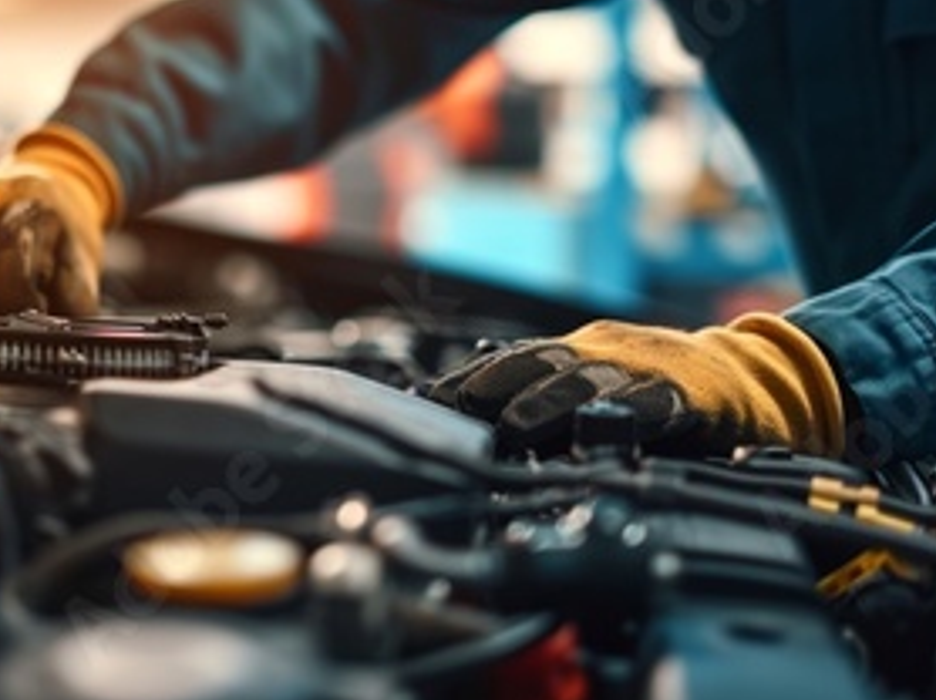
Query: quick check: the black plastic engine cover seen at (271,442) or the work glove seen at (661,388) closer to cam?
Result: The black plastic engine cover sits closer.
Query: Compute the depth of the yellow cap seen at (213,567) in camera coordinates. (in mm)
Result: I'd say 897 mm.
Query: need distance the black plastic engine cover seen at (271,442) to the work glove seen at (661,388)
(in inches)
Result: Somewhere around 12.4 in.
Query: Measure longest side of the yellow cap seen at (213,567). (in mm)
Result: About 67 mm.
